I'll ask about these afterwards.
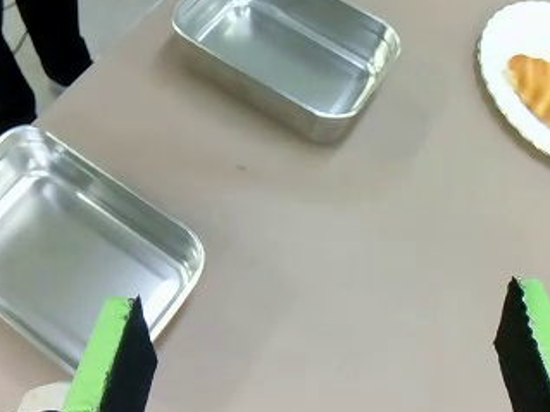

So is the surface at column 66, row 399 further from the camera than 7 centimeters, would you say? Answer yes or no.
Yes.
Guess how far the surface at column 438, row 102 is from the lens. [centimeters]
57.9 centimeters.
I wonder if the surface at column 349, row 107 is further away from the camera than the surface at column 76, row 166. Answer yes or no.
Yes.
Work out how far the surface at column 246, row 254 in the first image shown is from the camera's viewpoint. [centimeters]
48.6 centimeters.
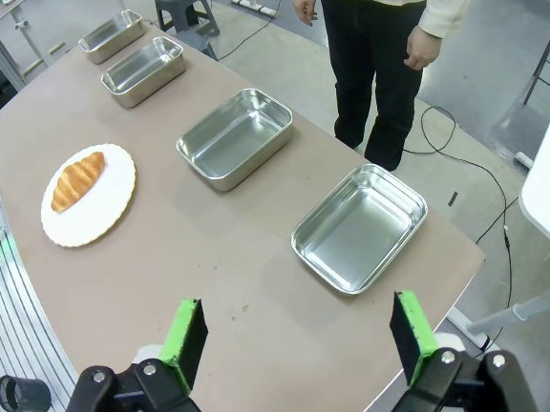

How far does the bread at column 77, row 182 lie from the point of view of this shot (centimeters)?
58.3 centimeters.
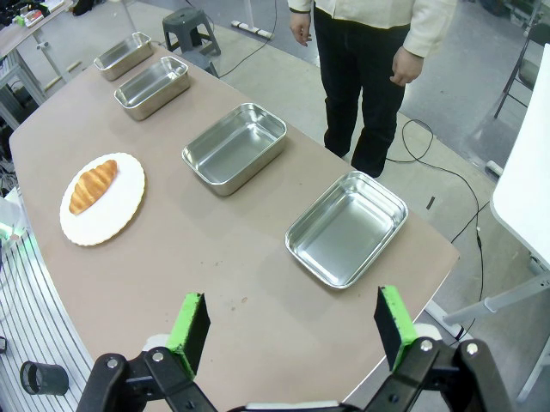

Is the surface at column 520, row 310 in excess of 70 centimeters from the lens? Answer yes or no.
Yes.
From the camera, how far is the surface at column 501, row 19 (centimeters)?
246.5 centimeters.
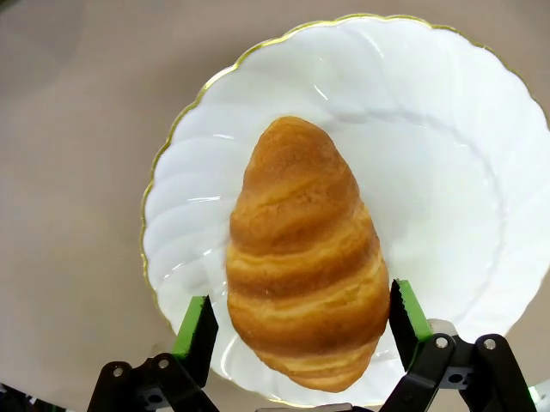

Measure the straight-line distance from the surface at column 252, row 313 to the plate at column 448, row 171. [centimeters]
10.4 centimeters.
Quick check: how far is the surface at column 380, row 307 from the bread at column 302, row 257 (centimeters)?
4.0 centimeters.
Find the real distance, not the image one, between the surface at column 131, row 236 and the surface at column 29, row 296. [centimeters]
12.7 centimeters.
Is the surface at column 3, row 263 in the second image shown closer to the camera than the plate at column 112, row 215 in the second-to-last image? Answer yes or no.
No.
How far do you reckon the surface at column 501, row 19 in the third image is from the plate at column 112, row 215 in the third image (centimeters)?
428.6 centimeters.
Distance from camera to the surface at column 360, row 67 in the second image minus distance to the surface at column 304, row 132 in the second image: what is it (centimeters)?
50.3 centimeters.
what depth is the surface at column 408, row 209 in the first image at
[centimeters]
52.4 centimeters.
